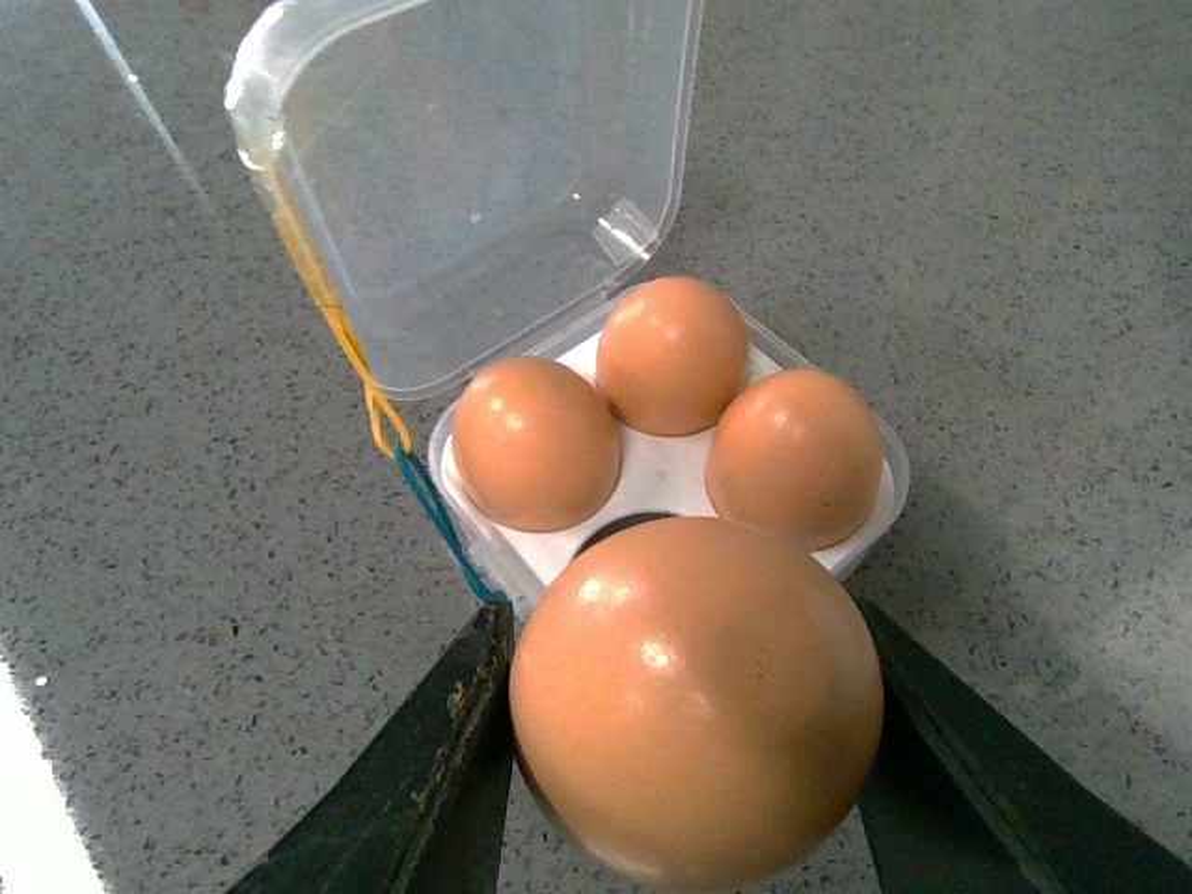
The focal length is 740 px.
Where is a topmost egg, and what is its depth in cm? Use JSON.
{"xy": [673, 354], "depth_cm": 18.5}
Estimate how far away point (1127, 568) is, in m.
0.21
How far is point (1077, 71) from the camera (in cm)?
34.4
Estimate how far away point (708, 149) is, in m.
0.33
